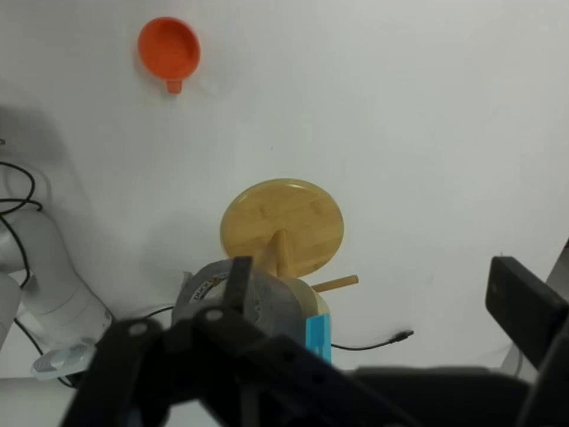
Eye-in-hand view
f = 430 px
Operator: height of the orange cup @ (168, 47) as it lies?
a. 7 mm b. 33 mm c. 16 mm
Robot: b
